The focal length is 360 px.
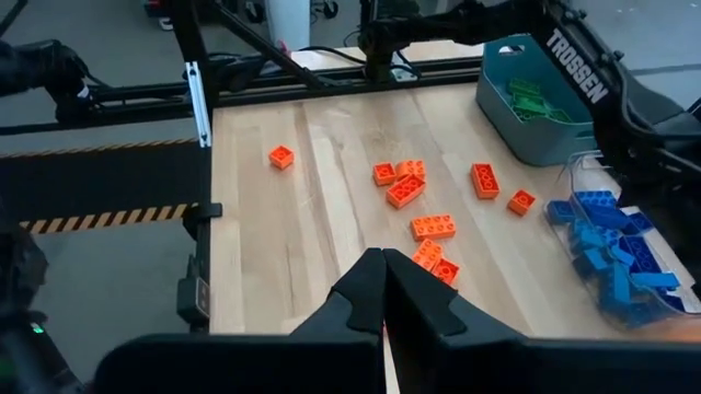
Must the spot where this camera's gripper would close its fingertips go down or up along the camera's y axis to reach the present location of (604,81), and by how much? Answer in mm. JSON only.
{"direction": "up", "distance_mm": 140}

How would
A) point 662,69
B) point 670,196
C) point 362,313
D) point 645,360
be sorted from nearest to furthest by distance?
point 645,360, point 362,313, point 670,196, point 662,69

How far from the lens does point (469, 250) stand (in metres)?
0.55

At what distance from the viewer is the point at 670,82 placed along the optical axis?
2.30 m

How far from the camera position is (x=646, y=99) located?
14.16 inches

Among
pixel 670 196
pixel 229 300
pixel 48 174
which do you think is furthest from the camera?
pixel 48 174

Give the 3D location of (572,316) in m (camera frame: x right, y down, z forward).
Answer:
(0.306, 0.164, 0.490)

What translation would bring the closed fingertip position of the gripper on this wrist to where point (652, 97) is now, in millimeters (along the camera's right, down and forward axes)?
(297, -122, 251)

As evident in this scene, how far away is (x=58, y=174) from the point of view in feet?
5.46

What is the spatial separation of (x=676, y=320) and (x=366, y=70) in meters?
0.66

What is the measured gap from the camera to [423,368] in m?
0.07

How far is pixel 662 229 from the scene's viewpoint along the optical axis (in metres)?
0.36

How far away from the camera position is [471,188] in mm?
623

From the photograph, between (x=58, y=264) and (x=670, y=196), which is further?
(x=58, y=264)

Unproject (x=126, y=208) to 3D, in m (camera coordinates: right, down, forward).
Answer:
(-0.997, 0.041, 1.560)

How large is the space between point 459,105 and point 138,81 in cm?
203.2

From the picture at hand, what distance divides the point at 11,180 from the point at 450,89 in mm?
2002

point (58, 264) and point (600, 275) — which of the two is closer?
point (600, 275)

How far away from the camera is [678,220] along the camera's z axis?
34.0 centimetres

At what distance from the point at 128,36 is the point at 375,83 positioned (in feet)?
7.75

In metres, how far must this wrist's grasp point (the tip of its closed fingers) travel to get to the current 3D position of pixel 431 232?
0.45

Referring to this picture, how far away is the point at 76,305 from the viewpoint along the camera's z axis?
4.279 ft

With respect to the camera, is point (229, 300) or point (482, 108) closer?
point (229, 300)

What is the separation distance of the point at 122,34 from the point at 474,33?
2.70m

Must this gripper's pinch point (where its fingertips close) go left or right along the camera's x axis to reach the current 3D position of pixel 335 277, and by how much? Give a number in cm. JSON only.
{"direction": "left", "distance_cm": 3.4}

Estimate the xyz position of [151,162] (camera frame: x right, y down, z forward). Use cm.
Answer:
(-98.3, -18.0, 173.4)

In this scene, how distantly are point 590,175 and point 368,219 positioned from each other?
1.408 feet
